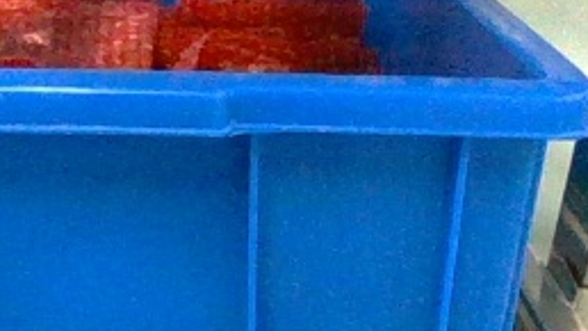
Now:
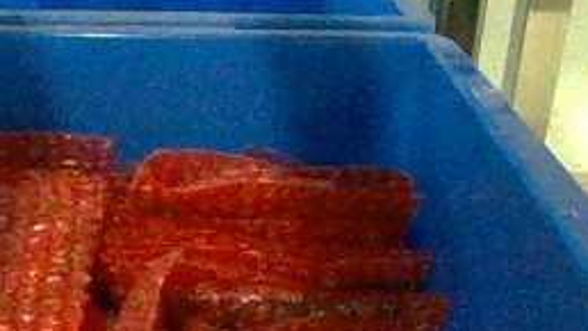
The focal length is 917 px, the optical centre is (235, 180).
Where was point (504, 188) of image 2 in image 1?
out of view
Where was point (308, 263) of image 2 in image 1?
[293, 48]
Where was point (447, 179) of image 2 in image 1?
out of view
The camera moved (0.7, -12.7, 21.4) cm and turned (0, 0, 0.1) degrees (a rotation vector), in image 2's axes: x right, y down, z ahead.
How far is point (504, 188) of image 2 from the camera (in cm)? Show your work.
Match in image 1: out of view, so can't triangulate
Depth by eye ≈ 32.8 cm
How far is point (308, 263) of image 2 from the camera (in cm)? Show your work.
Match in image 1: (293, 48)
Lens distortion: small
Corrected for the turn = (293, 48) rotated by (0, 0, -0.1) degrees = (293, 48)
Disparity in y = 48 - 263 = -215 px
Pixels from centre = 48 - 180 = -132 px
Depth = (focal length × move down - pixels from centre × move ahead) / disparity = (917 × (-12.7) - (-132) × 21.4) / (-215) = (-11645.9 - (-2824.8)) / (-215) = -8821.1 / (-215) = 41.0 cm
